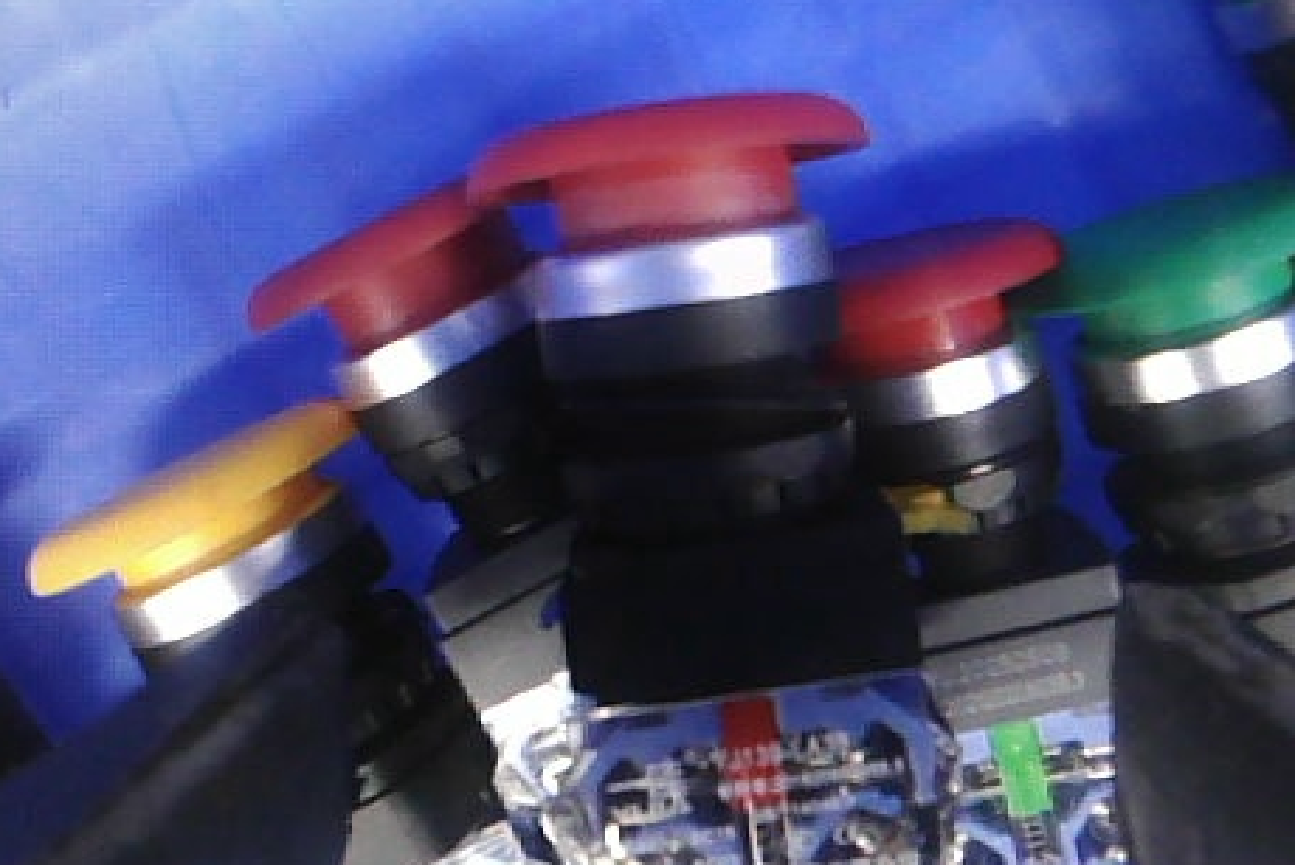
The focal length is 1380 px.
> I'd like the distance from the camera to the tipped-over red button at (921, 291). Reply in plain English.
The camera is 146 mm from the tipped-over red button at (921, 291).
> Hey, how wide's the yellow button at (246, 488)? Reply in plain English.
12 mm wide.
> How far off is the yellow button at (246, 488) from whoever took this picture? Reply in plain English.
146 mm from the camera.
